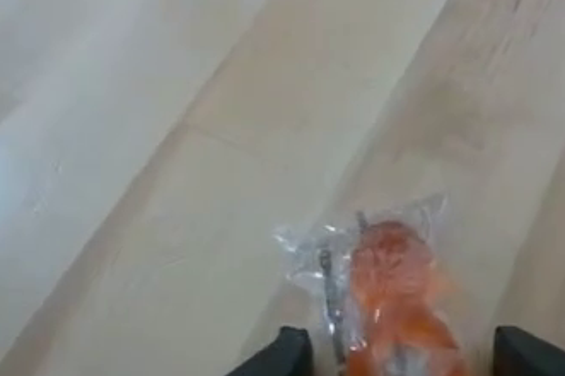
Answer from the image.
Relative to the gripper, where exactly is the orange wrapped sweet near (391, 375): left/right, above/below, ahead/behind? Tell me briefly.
Approximately 0.3 centimetres left, 0.4 centimetres down and 0.3 centimetres back.
